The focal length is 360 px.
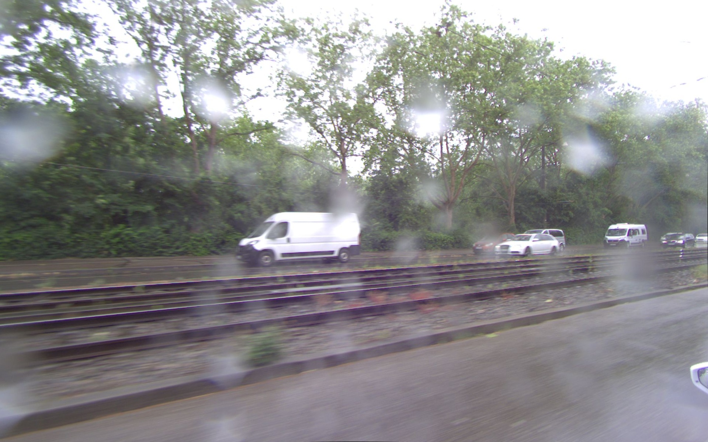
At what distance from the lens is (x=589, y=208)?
42.6 meters

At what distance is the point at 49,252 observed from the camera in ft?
54.5

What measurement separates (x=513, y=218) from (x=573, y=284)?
33772mm

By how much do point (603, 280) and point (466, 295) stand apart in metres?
5.40

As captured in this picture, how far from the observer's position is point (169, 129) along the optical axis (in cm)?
1839

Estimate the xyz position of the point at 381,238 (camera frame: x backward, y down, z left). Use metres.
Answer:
(-27.03, 1.08, -1.81)

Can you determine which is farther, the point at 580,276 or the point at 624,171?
the point at 624,171

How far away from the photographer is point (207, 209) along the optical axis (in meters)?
24.6

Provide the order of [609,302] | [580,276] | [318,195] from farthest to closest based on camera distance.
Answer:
[318,195] → [580,276] → [609,302]

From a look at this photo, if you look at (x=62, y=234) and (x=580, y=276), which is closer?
(x=580, y=276)

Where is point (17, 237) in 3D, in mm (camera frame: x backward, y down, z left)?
(-16004, 569, 14931)

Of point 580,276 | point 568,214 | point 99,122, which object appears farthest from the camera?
point 568,214

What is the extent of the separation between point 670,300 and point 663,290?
124 centimetres

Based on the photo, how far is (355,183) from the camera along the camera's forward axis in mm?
30072

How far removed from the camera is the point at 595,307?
6667 mm

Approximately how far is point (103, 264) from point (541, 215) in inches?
1601

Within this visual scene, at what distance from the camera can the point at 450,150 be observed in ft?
130

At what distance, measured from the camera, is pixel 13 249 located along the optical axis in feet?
52.1

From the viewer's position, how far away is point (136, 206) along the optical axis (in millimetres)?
17862

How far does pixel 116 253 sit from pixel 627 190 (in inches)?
2391

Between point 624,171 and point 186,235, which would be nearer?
point 186,235

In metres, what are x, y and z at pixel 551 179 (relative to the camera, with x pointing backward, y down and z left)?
(-41.29, -4.79, -22.17)

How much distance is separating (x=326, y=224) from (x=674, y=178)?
5977 cm
